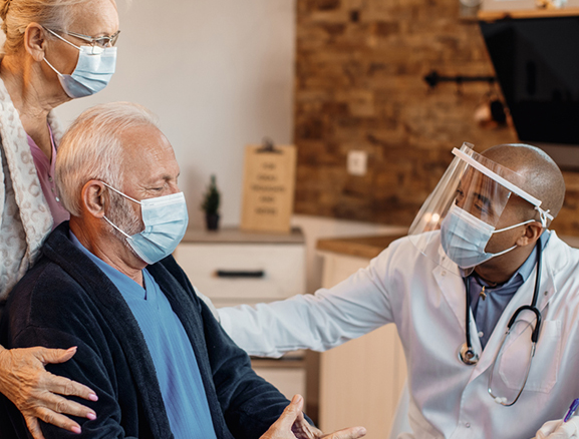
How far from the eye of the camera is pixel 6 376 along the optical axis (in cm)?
136

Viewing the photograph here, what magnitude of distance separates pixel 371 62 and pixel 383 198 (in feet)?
2.11

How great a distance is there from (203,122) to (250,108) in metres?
0.29

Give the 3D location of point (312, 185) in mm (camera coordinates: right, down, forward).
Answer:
(118, -172, 4342)

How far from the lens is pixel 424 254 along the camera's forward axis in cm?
194

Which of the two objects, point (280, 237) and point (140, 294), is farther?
point (280, 237)

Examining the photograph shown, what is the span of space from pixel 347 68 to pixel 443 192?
240 centimetres

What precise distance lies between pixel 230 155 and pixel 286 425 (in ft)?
9.07

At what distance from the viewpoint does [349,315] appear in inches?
81.7

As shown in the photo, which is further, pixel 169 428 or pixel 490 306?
pixel 490 306

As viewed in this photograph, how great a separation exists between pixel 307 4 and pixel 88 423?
3273 mm

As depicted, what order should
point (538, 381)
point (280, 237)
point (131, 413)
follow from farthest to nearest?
point (280, 237) → point (538, 381) → point (131, 413)

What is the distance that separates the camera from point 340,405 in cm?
346

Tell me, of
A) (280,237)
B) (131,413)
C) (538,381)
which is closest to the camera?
(131,413)

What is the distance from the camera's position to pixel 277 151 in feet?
12.7

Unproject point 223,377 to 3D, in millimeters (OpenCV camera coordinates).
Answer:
(-140, 333, 1778)

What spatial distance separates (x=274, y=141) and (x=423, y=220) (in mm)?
2578

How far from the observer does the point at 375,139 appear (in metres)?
4.02

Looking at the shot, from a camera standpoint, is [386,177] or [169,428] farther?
[386,177]

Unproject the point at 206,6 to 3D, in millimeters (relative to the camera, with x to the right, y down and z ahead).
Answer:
(-392, -1004, 4009)

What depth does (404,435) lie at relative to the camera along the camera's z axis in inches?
78.4

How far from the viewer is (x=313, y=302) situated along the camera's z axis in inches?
81.4

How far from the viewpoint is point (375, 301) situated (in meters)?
2.06
